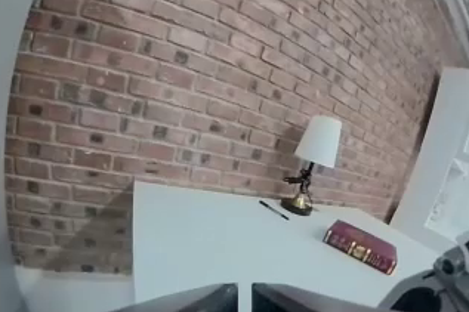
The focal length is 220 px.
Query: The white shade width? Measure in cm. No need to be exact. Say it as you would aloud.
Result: Thirteen centimetres.
